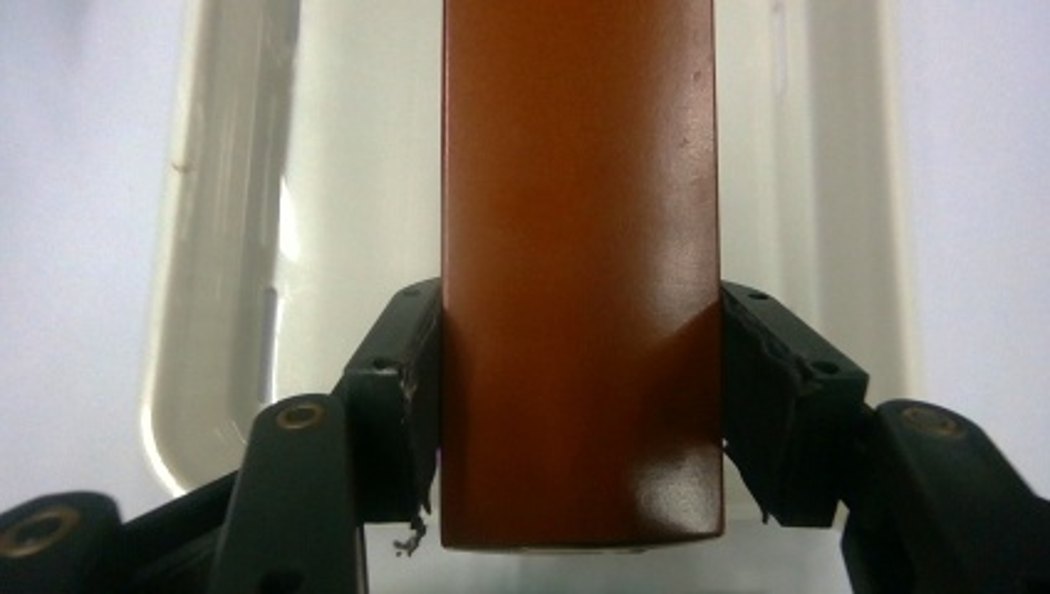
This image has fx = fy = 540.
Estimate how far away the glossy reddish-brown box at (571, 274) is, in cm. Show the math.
Real size ~ 4.5 cm
Edges: (444, 274), (716, 274)
Size in pixels = 716 - 444 = 272 px
Distance from the camera = focal length * real size / size in pixels = 540 * 4.5 / 272 = 8.9 cm
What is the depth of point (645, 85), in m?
0.091
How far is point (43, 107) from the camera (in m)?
0.168
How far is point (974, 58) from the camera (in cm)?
22.0
